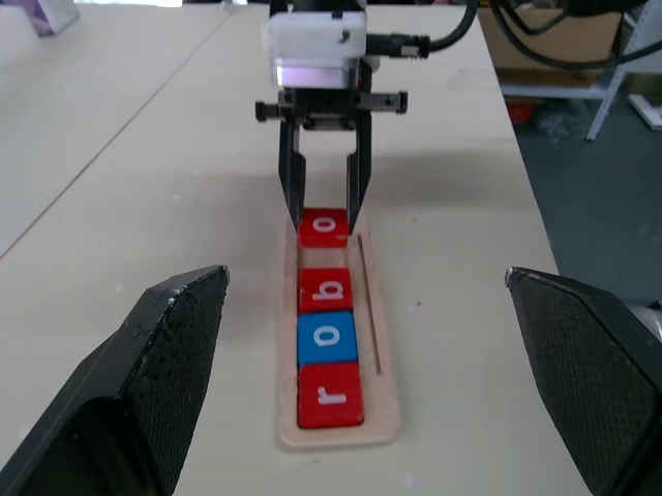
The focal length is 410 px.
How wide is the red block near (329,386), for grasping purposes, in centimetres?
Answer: 3.1 cm
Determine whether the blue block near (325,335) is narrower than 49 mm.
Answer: yep
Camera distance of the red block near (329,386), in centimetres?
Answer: 20.0 cm
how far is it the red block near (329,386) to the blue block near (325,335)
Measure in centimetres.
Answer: 3.0 cm
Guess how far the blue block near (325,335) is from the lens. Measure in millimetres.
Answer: 221 mm
